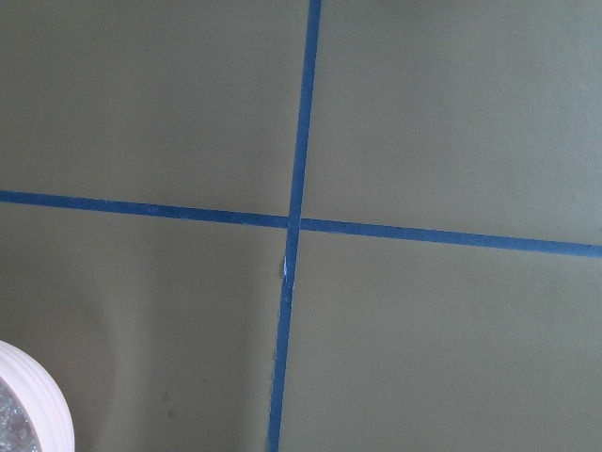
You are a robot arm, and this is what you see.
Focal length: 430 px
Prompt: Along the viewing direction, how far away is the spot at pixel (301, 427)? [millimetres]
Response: It's about 364 mm away.

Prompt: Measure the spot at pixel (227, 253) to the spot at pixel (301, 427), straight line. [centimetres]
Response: Around 15.8 cm, point to point.

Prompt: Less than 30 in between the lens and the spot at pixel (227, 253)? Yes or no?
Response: Yes.

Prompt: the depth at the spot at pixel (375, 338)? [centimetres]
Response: About 36.5 cm from the camera.

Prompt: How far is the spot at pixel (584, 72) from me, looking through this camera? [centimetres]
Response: The depth is 36.6 cm.

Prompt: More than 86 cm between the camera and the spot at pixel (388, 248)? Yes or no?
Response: No.

